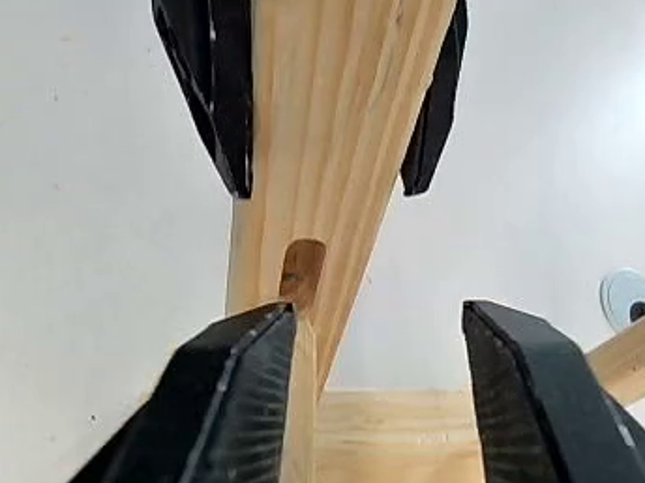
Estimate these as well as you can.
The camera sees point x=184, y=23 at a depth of 0.13 metres.
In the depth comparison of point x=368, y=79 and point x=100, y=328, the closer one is point x=368, y=79.
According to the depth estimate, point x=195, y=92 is 0.13 metres from the camera.
